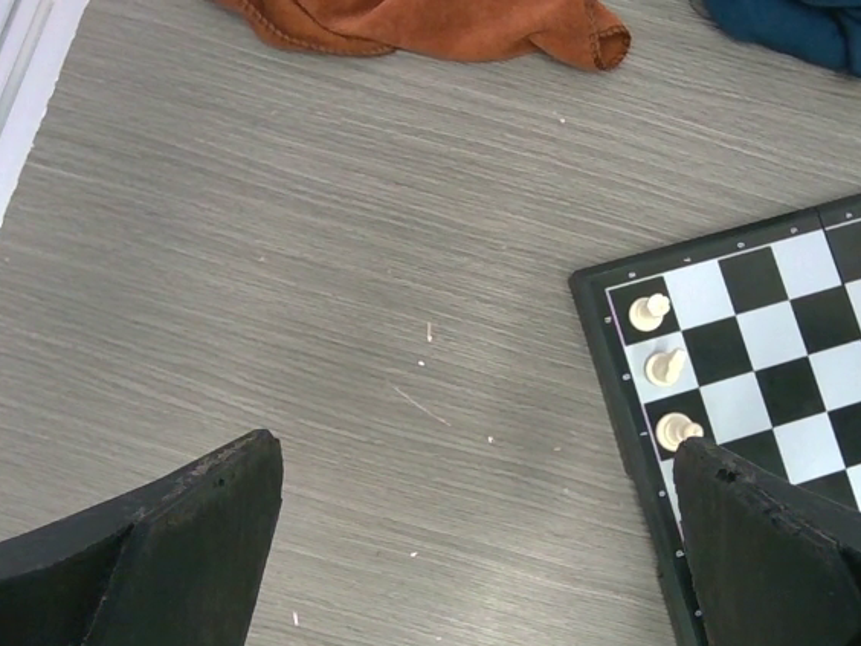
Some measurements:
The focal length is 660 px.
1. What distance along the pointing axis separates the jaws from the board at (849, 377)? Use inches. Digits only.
5.6
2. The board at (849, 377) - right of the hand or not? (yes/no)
Yes.
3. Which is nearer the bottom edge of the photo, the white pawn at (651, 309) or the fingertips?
The fingertips.
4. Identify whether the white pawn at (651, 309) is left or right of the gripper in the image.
right
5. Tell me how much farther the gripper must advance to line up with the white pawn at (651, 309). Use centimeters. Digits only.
15.3
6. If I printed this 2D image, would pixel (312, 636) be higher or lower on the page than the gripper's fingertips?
Lower.
